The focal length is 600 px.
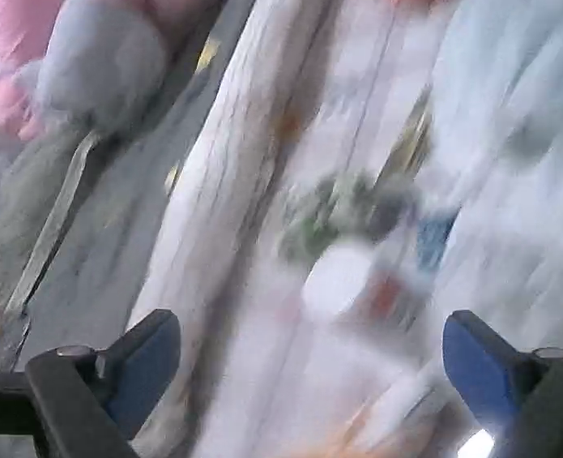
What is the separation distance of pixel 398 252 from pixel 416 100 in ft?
0.43

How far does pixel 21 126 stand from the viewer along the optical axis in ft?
3.75

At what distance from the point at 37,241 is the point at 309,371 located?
54.0cm

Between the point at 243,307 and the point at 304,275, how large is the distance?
6.1cm

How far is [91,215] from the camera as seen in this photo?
745 mm

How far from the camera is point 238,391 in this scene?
416 mm

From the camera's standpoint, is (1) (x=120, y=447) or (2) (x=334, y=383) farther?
(2) (x=334, y=383)

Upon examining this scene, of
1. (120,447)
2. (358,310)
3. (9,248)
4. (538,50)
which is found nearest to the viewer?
(120,447)

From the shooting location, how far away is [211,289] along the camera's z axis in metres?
0.46

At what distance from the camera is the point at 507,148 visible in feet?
0.69

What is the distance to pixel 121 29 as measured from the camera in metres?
0.79

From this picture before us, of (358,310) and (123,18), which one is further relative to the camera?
(123,18)

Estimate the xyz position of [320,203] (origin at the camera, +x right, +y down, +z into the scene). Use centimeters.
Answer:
(3.0, -1.9, 45.9)

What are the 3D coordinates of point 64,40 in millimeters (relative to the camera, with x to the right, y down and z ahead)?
(-308, -260, 782)

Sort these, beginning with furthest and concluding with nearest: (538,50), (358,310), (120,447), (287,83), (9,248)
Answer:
(9,248) → (287,83) → (358,310) → (538,50) → (120,447)

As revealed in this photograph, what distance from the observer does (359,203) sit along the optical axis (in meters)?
0.43

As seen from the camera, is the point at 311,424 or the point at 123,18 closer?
the point at 311,424

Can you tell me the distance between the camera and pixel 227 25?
717 millimetres

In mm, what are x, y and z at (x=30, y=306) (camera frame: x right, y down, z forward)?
(-318, 101, 715)

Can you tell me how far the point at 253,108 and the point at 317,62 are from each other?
97mm

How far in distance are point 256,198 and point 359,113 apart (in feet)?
0.36

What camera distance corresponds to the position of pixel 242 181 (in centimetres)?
49.3
